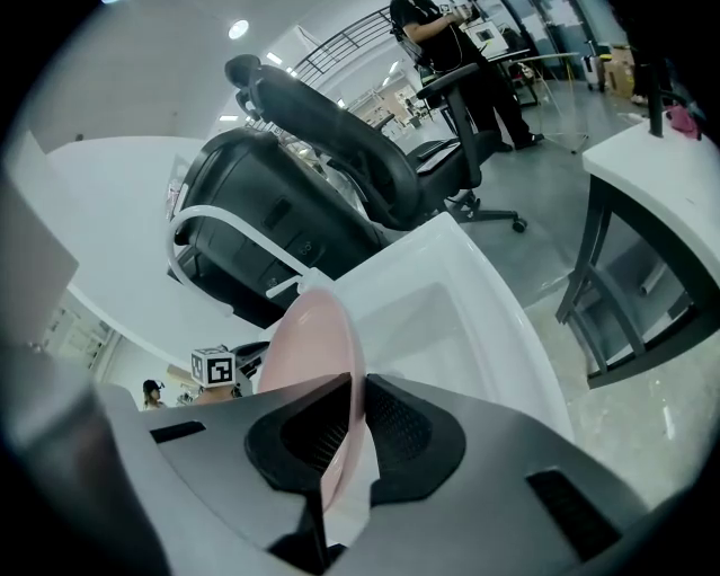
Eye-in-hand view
The camera sees point (480, 285) at a depth of 19.0 cm.
Point (296, 295) is at a depth of 76.1 cm.
In terms of distance to the camera, between point (277, 301) and point (210, 319) the larger belongs to point (277, 301).
The camera is separated from point (327, 249) by 64.6 cm.
Of point (344, 262) and point (360, 152), the one in front from the camera's view is point (360, 152).
Going straight from point (480, 285) to point (277, 301) covers 82.0 cm.
The estimated distance from point (327, 249) to point (344, 262) is 9.0 cm.
